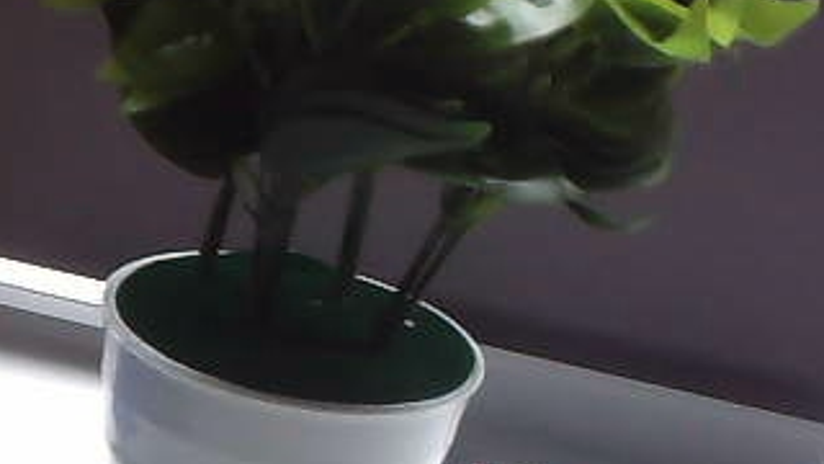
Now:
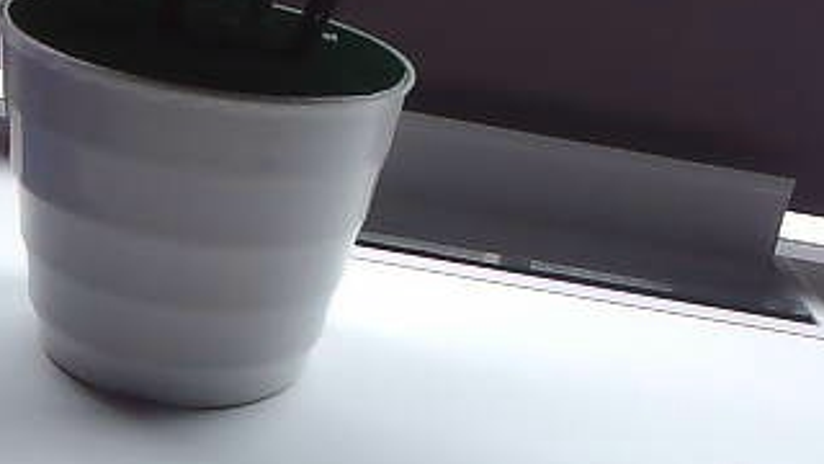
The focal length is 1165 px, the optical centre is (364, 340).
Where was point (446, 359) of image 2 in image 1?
out of view
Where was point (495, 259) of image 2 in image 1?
out of view
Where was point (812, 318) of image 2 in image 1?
out of view
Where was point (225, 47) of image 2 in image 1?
[305, 332]
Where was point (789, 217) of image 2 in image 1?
out of view
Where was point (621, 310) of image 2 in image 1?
out of view
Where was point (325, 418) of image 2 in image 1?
out of view
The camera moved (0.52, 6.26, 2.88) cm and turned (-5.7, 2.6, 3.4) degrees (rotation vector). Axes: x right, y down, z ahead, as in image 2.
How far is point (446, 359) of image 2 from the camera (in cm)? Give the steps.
Same point in image 1: out of view, so can't triangulate
Depth by eye ≈ 53.0 cm
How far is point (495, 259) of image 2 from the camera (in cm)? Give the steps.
Same point in image 1: out of view, so can't triangulate
Depth by eye ≈ 65.0 cm
